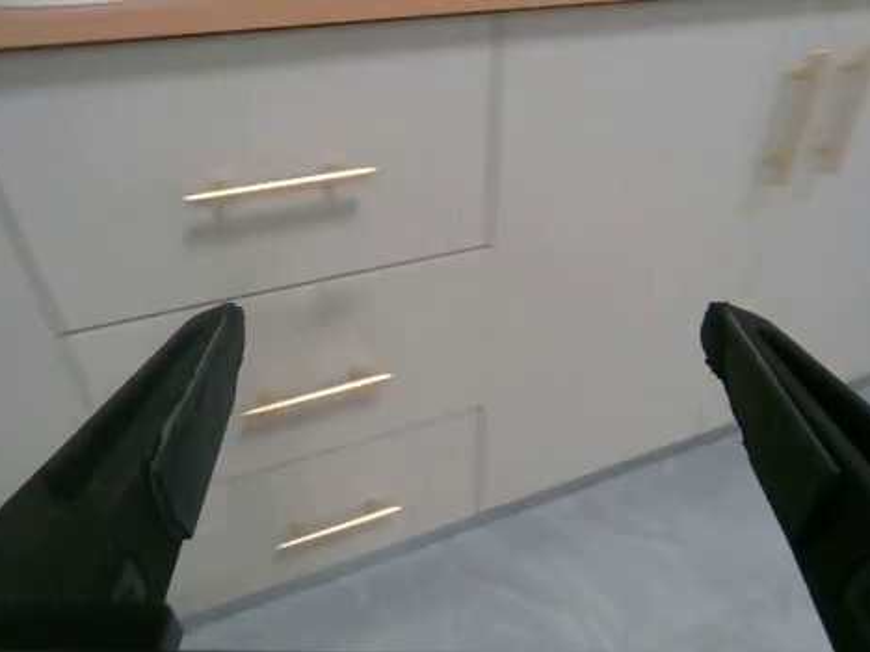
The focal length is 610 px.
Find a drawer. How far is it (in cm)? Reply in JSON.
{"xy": [119, 127], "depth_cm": 43.2}
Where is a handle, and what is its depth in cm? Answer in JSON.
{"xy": [380, 509], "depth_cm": 80.2}
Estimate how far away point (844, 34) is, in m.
0.66
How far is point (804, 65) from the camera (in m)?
0.66
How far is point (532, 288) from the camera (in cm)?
68.6
